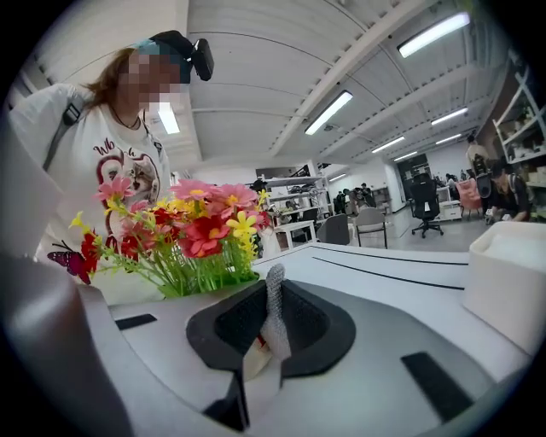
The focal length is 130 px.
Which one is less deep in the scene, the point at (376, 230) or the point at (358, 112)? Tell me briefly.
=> I'd say the point at (376, 230).
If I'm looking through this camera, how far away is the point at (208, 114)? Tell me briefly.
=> Roughly 6 feet from the viewpoint.
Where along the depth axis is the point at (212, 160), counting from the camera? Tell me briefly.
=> 10 feet, roughly.
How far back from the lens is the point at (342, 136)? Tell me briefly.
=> I'd estimate 11 feet.
